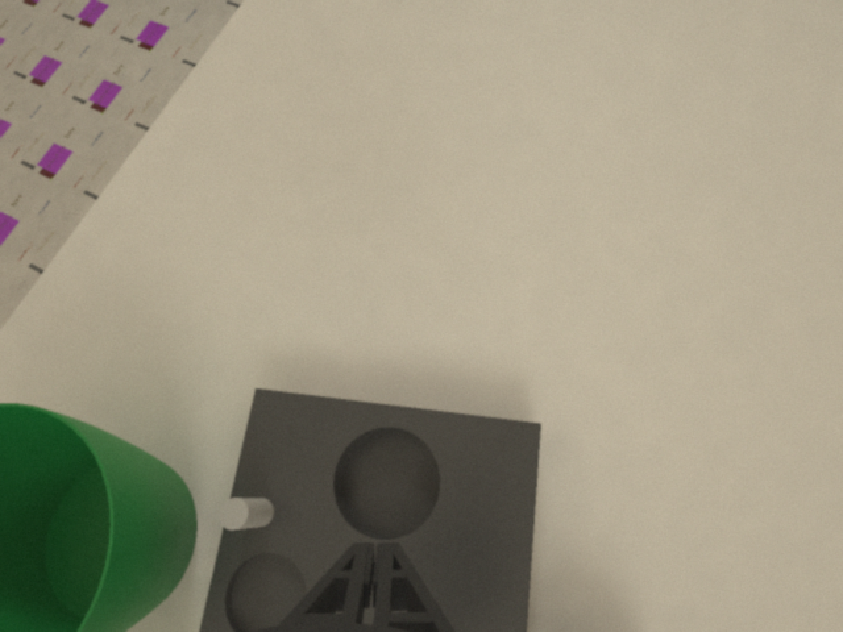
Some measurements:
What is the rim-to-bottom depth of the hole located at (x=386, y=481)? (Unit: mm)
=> 21 mm.
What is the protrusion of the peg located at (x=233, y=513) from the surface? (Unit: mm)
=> 31 mm.
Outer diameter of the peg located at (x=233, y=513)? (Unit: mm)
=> 13 mm.
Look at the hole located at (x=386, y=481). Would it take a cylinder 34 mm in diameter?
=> Yes.
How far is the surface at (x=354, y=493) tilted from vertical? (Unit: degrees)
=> 90°.
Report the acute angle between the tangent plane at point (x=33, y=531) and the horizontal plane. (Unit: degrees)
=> 78°.
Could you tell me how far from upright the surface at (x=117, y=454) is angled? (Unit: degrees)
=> 6°.
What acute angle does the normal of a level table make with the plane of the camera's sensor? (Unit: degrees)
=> 71°.
